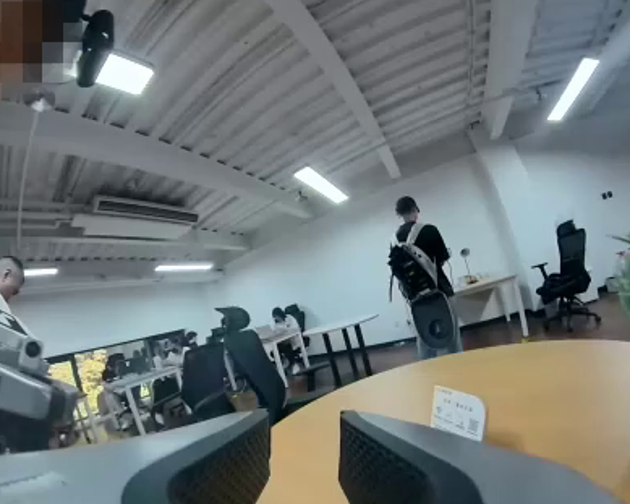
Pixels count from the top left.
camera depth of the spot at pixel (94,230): 238.5 cm.
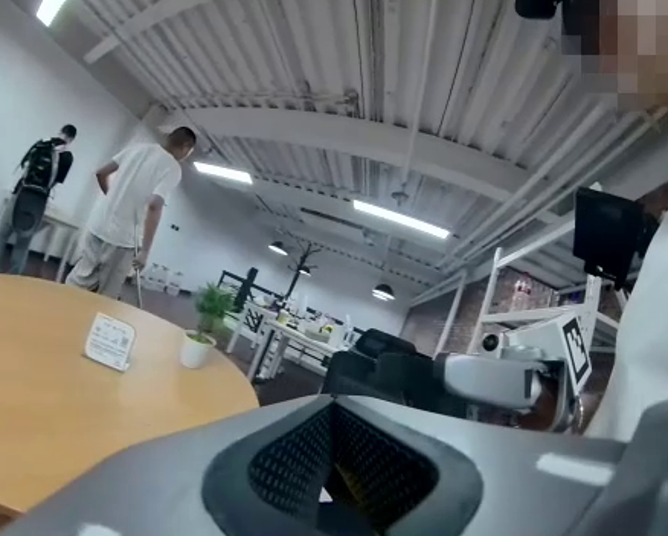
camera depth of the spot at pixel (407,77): 158.3 cm.
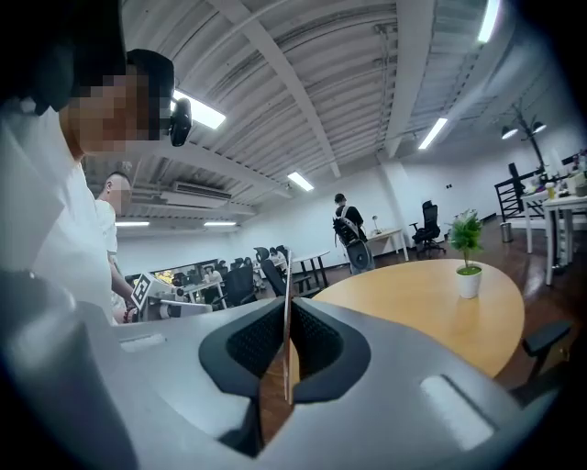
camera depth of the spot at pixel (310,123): 178.6 cm.
